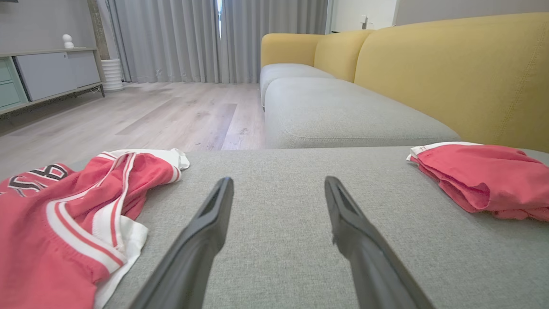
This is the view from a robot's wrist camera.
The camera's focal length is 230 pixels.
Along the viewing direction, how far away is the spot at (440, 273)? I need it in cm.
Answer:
The camera is 19.1 cm from the spot at (440, 273).
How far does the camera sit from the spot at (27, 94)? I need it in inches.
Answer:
65.1 in, roughly.
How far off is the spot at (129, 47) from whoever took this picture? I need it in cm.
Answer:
The camera is 333.9 cm from the spot at (129, 47).
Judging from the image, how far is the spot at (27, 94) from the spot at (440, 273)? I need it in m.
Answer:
roughly 2.495 m
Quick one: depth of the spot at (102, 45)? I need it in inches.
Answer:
Estimated at 106.9 in.
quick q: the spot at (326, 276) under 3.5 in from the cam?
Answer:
No
